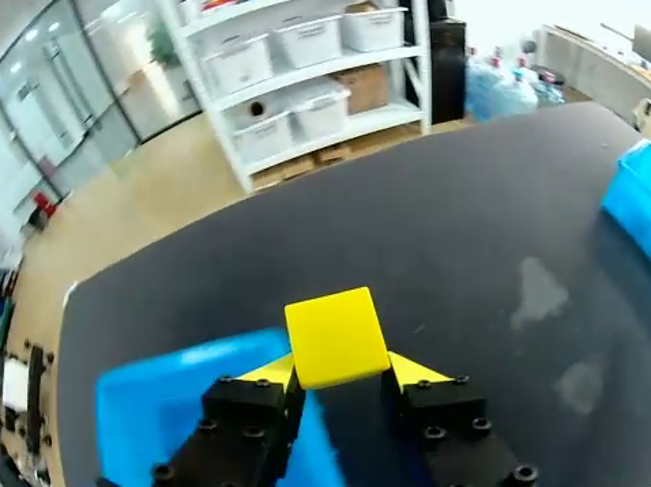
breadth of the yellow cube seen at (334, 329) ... 3.2 cm
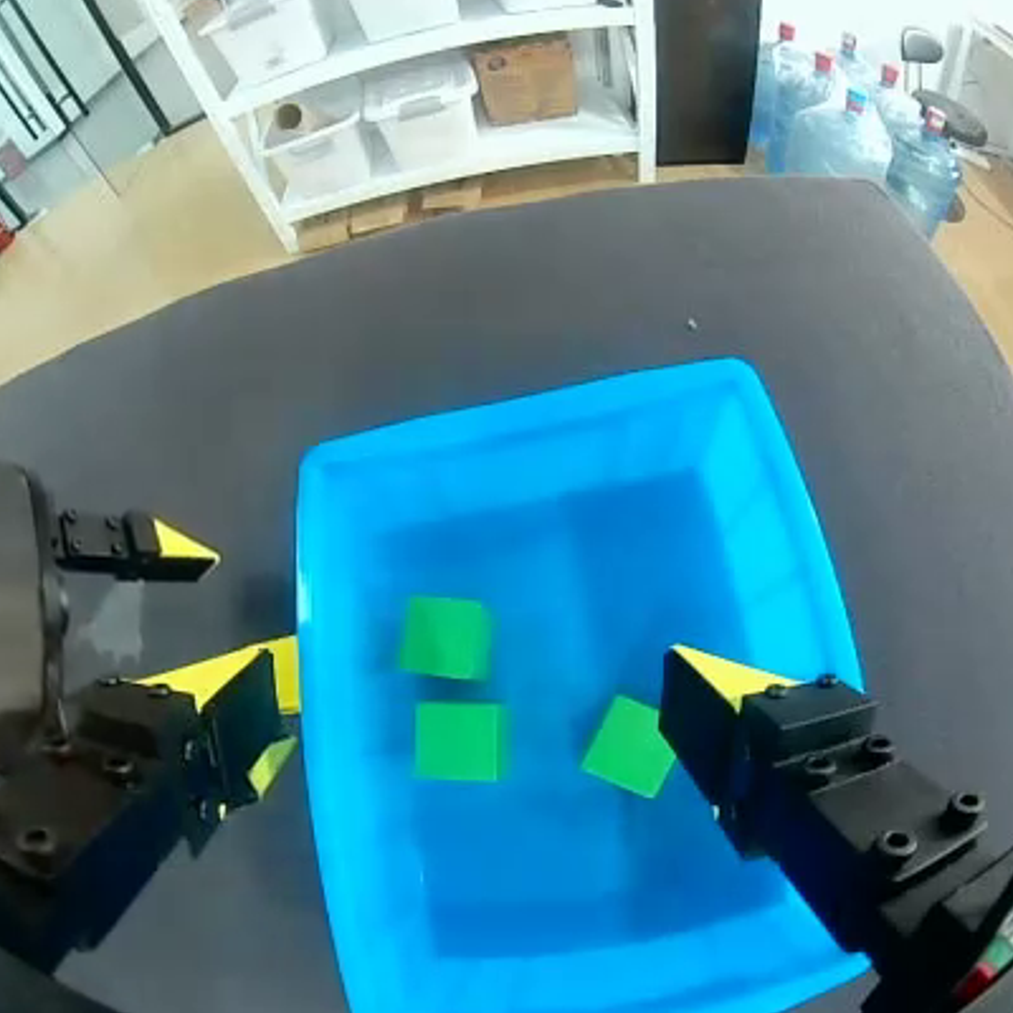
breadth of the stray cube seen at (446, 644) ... 3.2 cm
